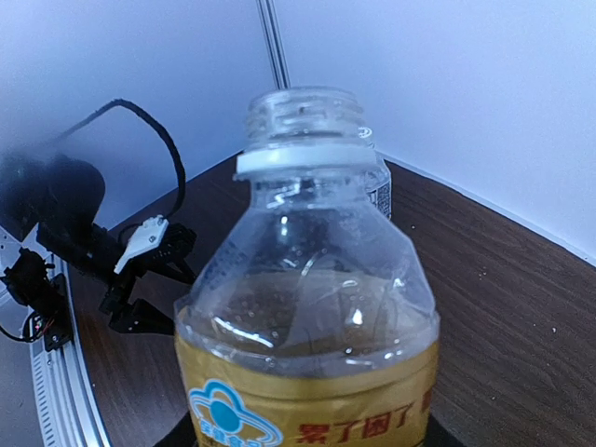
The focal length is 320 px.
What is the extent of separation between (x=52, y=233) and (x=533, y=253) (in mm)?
645

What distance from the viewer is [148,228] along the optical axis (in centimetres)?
31.1

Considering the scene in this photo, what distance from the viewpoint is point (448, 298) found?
1.293 ft

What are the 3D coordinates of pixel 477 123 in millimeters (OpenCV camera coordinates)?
(302, -170, 471)

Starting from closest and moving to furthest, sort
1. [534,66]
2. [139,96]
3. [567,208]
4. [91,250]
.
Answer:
[91,250] < [534,66] < [567,208] < [139,96]

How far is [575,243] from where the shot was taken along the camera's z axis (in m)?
0.402

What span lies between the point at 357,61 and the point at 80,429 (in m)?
0.830

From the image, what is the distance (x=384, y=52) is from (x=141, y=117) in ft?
1.801

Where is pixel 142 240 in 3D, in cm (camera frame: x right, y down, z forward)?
(-16.7, 2.0, 30.0)

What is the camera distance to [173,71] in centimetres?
64.2

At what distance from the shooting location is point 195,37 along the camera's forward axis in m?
0.635

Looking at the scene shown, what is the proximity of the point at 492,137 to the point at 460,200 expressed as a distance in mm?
132

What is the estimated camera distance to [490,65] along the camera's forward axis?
1.289ft

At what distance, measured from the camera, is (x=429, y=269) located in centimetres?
43.7

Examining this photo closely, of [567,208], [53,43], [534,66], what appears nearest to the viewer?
[534,66]

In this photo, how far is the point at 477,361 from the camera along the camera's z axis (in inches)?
12.56

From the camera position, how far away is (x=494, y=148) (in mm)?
468

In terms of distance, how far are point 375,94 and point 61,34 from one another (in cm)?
68.0

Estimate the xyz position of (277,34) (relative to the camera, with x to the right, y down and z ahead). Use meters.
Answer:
(-0.066, -0.500, 0.744)

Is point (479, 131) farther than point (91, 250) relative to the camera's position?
Yes

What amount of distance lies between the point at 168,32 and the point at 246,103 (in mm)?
295

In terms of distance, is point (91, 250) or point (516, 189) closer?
point (91, 250)
